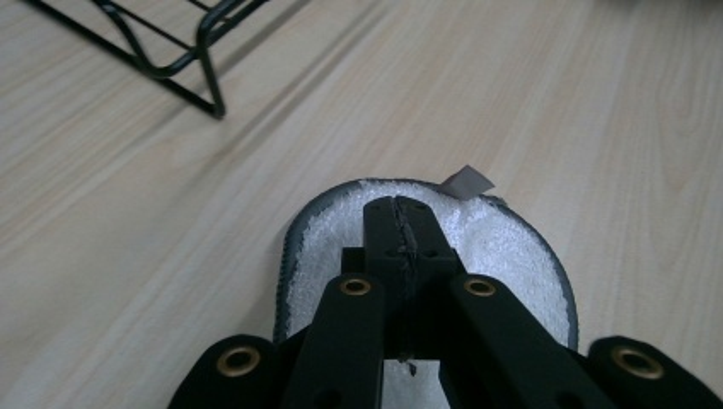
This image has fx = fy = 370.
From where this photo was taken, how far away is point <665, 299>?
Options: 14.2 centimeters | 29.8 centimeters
14.2 centimeters
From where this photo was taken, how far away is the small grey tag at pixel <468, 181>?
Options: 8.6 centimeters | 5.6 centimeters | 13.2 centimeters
13.2 centimeters
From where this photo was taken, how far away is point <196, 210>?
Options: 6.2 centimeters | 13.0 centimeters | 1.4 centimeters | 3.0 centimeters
13.0 centimeters
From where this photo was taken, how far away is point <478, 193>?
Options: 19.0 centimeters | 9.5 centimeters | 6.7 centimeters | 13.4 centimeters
13.4 centimeters
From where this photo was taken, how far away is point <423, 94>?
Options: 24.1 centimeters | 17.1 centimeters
17.1 centimeters
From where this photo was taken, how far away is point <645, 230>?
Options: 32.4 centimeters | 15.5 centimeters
15.5 centimeters
